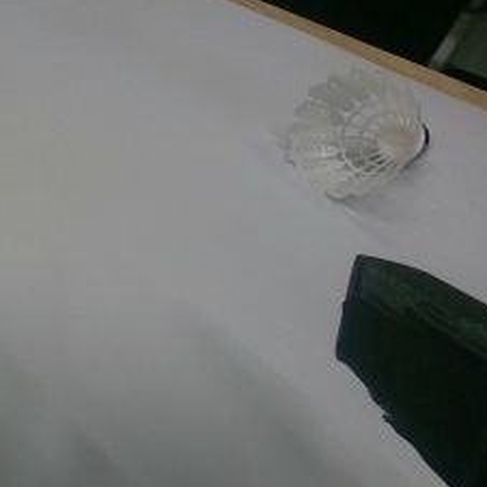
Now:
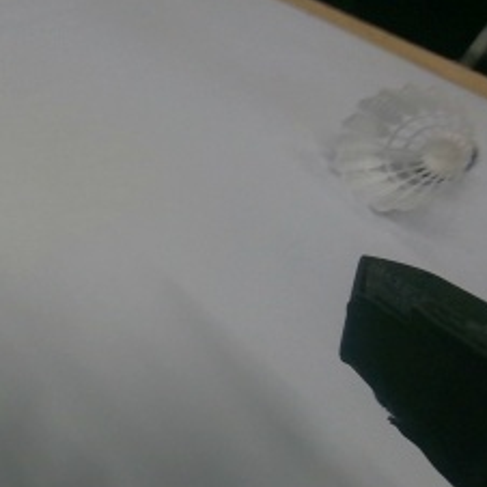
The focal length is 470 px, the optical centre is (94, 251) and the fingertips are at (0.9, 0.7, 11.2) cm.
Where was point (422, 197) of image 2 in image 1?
[378, 183]
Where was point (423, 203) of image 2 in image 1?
[378, 188]
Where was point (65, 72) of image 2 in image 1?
[20, 73]
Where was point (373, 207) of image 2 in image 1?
[330, 194]
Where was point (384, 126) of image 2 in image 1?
[337, 113]
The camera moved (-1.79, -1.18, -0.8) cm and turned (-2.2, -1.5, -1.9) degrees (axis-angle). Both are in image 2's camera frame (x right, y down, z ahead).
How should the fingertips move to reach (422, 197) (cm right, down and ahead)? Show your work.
Same point in image 1: (378, 183)
Lens distortion: small
With the camera's turn undone = (378, 183) rotated by (2.2, 1.5, 1.9) degrees = (399, 173)
Shift in y = 173 − 197 = -24 px
Pixels from centre = 173 − 251 = -78 px
Depth = (focal length × move down − pixels from centre × move ahead) / shift = (470 × (-1.18) − (-78) × (-0.8)) / (-24) = (-554.6 − 62.4) / (-24) = -617 / (-24) = 25.7 cm
Right of the camera ≈ 18.2 cm
Down from the camera ≈ -3.0 cm
Offset = (right, down, depth) − fingertips = (18.2, -3.0, 25.7) − (0.9, 0.7, 11.2) = (17.3, -3.7, 14.5) cm
Between the fingers? no
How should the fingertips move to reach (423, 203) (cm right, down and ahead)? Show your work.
Same point in image 1: (378, 188)
Lens distortion: small
With the camera's turn undone = (378, 188) rotated by (2.2, 1.5, 1.9) degrees = (399, 178)
Shift in y = 178 − 203 = -25 px
Pixels from centre = 178 − 251 = -73 px
Depth = (focal length × move down − pixels from centre × move ahead) / shift = (470 × (-1.18) − (-73) × (-0.8)) / (-25) = (-554.6 − 58.4) / (-25) = -613 / (-25) = 24.5 cm
Right of the camera ≈ 17.4 cm
Down from the camera ≈ -2.5 cm
Offset = (right, down, depth) − fingertips = (17.4, -2.5, 24.5) − (0.9, 0.7, 11.2) = (16.5, -3.2, 13.3) cm
Between the fingers? no
